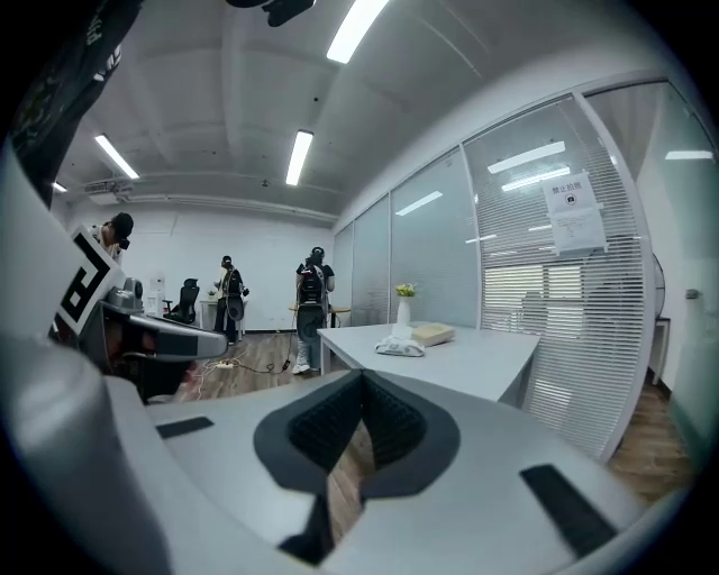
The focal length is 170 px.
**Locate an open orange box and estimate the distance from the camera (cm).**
I can't answer that: there isn't an open orange box in the photo.

**i need the depth for the pack at pixel (x=399, y=348)**
Its depth is about 64 cm.

